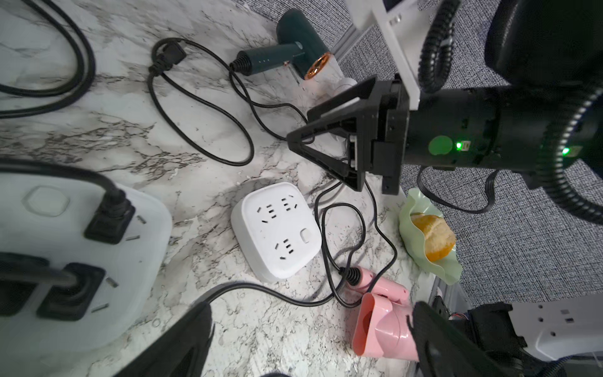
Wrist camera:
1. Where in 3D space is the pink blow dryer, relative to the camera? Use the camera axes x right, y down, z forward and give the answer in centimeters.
(9.1, 16.3, 25.9)
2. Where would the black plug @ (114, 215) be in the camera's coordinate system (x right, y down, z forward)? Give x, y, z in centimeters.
(-11.6, 1.3, 12.6)
